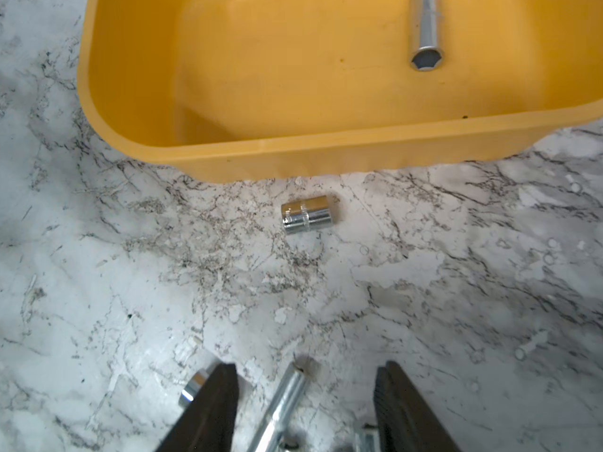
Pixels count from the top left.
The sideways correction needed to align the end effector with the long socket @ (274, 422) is 1.6 centimetres left.
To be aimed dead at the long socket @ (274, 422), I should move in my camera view down.
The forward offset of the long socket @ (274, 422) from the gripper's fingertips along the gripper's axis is 3.0 centimetres.
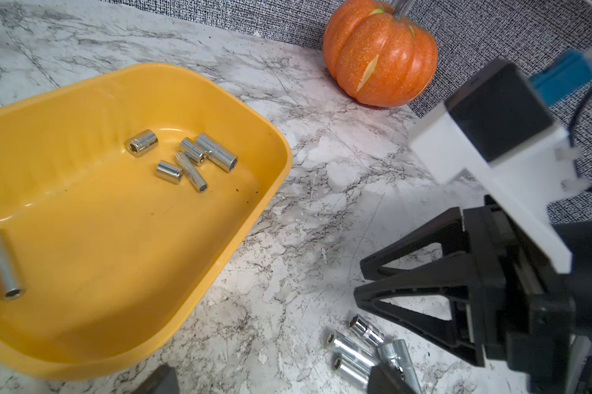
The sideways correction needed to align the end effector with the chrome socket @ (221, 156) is 4.8 centimetres left.
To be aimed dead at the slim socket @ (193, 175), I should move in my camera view up.
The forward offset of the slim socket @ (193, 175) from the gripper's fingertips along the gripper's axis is 17.3 centimetres.
